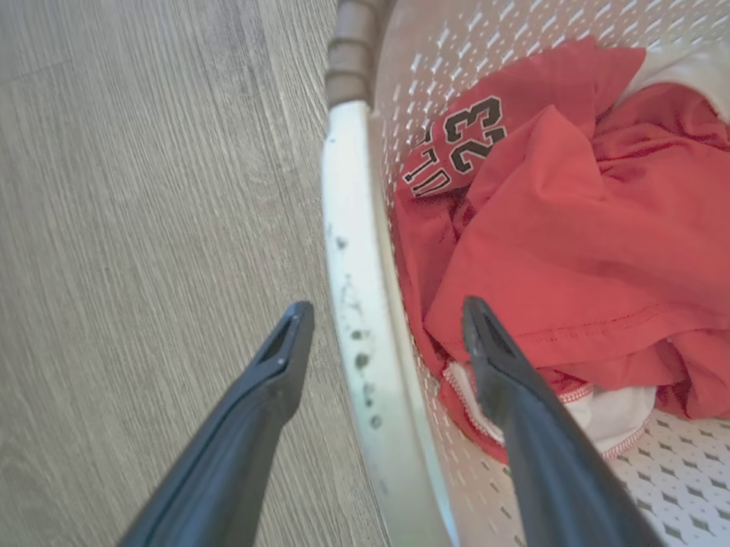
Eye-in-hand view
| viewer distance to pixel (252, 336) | 9.6 inches |
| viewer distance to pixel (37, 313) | 9.6 inches |
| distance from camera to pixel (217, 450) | 2.6 inches |
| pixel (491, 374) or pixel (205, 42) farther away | pixel (205, 42) |
